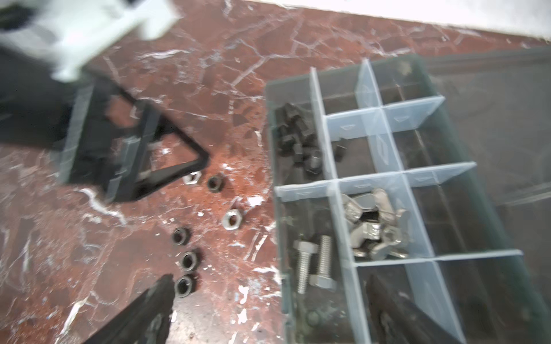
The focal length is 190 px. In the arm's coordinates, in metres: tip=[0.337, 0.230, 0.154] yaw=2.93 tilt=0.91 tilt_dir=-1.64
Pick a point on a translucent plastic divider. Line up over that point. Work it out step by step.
Translucent plastic divider: pixel (408, 113)
Going straight down, the gripper lands at: (284, 275)
Gap right in the picture ≈ 0.151 m
Gap up in the picture ≈ 0.158 m
Picture right, in the arm's axes = (cos(yaw), sin(yaw)) = (cos(2.93), sin(2.93)) = (-0.978, 0.210)
Picture up, in the arm's axes = (-sin(yaw), cos(yaw)) = (-0.210, -0.978)
Move = gap right × picture right + gap up × picture up = 0.151 × (-0.978, 0.210) + 0.158 × (-0.210, -0.978) = (-0.181, -0.123) m
Target = tip + move = (0.337, 0.230) + (-0.181, -0.123) = (0.156, 0.107) m
Length of the move = √((-0.181)² + (-0.123)²) = 0.219 m
Lined up before moving (within 0.02 m)? 0.219 ≥ 0.02, so no
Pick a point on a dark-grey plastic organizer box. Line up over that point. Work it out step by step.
Dark-grey plastic organizer box: pixel (376, 104)
Going straight down, the gripper lands at: (284, 275)
Gap right in the picture ≈ 0.113 m
Gap up in the picture ≈ 0.168 m
Picture right, in the arm's axes = (cos(yaw), sin(yaw)) = (cos(2.93), sin(2.93)) = (-0.978, 0.210)
Picture up, in the arm's axes = (-sin(yaw), cos(yaw)) = (-0.210, -0.978)
Move = gap right × picture right + gap up × picture up = 0.113 × (-0.978, 0.210) + 0.168 × (-0.210, -0.978) = (-0.146, -0.141) m
Target = tip + move = (0.337, 0.230) + (-0.146, -0.141) = (0.191, 0.089) m
Length of the move = √((-0.146)² + (-0.141)²) = 0.203 m
Lined up before moving (within 0.02 m)? 0.203 ≥ 0.02, so no
